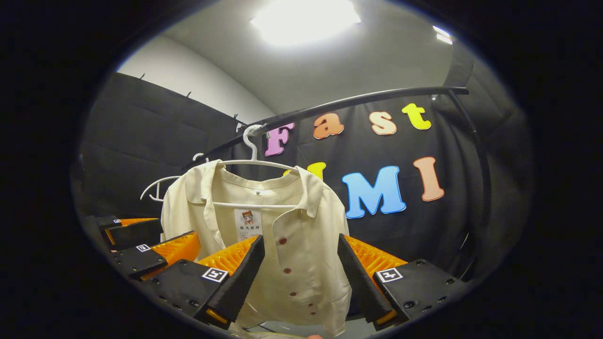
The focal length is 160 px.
Need the closer of the rail at pixel x=358, y=101 and the shirt at pixel x=282, y=245 to the camera. rail
Identify whichever of the paper tag at pixel x=248, y=223 and the surface at x=394, y=228 lies farther from the camera. surface at x=394, y=228
Kindly provide the distance between the shirt at pixel x=282, y=245 and the surface at x=344, y=85. Use inches. No need to be exact. Just the number. 111
